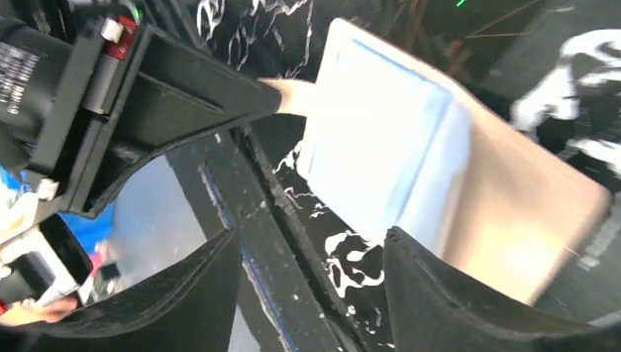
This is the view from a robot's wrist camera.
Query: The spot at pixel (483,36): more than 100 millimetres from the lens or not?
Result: Yes
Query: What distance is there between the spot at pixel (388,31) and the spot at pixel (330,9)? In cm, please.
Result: It's about 4.3 centimetres.
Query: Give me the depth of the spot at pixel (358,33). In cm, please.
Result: Roughly 22.0 centimetres from the viewpoint.
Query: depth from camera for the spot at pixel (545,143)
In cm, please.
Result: Depth: 17.1 centimetres.
